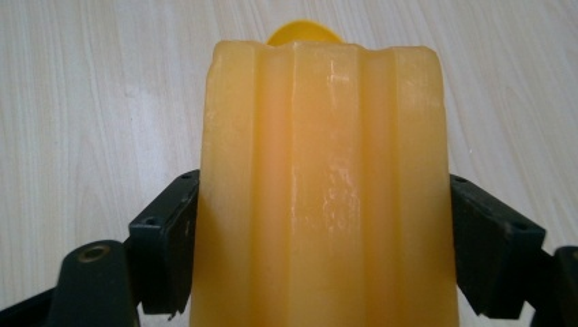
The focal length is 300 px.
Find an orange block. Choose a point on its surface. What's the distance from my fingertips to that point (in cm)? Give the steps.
Where the fingertips would meet: pixel (311, 180), depth ≈ 11.2 cm
Orange block: pixel (323, 179), depth ≈ 7.8 cm
Ahead = object depth - fingertip depth = 7.8 - 11.2 = -3.4 cm
Right of the fingertips ≈ 0.0 cm
Down from the fingertips ≈ -0.2 cm
Total distance = √(ahead² + right² + down²) = √((-3.4)² + 0.0² + (-0.2)²) = 3.4 cm
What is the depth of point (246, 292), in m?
0.076
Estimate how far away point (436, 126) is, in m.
0.081
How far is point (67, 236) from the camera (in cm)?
21.7
